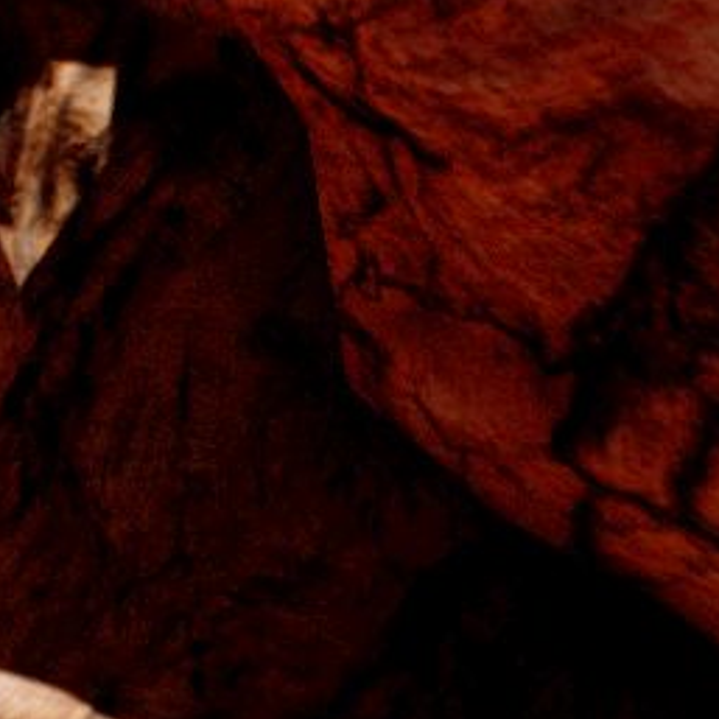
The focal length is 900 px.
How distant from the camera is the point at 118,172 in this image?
37.2ft

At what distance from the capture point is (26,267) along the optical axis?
11.4 meters

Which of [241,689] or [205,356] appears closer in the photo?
[241,689]

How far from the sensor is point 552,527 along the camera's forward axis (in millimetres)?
8654

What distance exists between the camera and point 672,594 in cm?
813

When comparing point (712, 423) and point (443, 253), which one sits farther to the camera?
point (443, 253)

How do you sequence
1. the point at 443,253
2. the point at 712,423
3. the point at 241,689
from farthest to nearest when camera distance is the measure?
the point at 241,689 → the point at 443,253 → the point at 712,423

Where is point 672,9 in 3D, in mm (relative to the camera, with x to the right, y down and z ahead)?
(1764, -2040, 5317)

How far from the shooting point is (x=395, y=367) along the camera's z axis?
9363 millimetres

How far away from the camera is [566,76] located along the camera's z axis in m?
6.00

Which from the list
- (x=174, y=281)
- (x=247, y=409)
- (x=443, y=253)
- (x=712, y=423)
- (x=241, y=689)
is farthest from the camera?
(x=174, y=281)

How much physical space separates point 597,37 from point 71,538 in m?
7.96

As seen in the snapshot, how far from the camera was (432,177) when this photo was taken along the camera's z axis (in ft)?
24.8

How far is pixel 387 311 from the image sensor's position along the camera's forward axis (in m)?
9.25

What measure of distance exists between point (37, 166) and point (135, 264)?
209 cm

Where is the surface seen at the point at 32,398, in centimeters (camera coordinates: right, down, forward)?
(-430, 49, 1120)

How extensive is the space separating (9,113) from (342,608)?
805cm

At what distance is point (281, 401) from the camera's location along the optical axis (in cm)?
1024

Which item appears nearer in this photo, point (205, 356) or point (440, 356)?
point (440, 356)

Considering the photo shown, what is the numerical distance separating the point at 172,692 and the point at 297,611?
147cm

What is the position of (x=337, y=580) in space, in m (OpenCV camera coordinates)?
(-0.30, 2.19, 9.29)

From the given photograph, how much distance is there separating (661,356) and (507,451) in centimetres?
210

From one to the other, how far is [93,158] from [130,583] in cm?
548
